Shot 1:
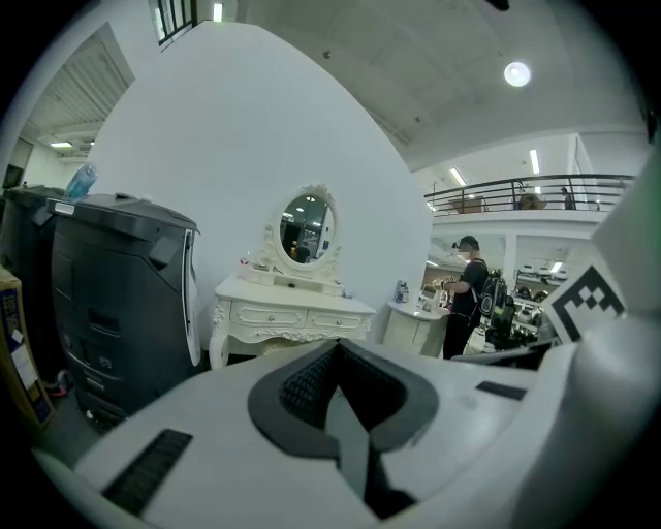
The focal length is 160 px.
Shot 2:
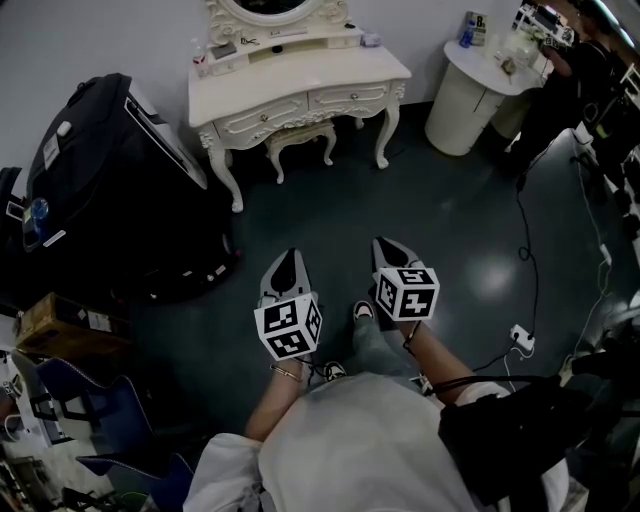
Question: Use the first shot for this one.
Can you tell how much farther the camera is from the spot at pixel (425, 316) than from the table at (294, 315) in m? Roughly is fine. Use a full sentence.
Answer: Compared with the table at (294, 315), the spot at pixel (425, 316) is farther from the lens by 0.4 m.

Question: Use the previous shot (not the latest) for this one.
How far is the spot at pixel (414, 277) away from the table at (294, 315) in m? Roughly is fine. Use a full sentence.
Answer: The estimated distance from the table at (294, 315) to the spot at pixel (414, 277) is 1.7 m.

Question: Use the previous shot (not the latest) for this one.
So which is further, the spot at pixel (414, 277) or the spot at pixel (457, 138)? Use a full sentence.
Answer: When the spot at pixel (414, 277) and the spot at pixel (457, 138) are compared by camera distance, the farther is the spot at pixel (457, 138).

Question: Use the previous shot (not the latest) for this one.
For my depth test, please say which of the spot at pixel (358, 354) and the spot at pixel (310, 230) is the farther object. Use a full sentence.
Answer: Of the spot at pixel (358, 354) and the spot at pixel (310, 230), the one with the larger depth is the spot at pixel (310, 230).

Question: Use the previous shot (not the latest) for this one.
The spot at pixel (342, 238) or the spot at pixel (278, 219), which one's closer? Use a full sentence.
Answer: Of the spot at pixel (278, 219) and the spot at pixel (342, 238), the one in front from the camera's view is the spot at pixel (278, 219).

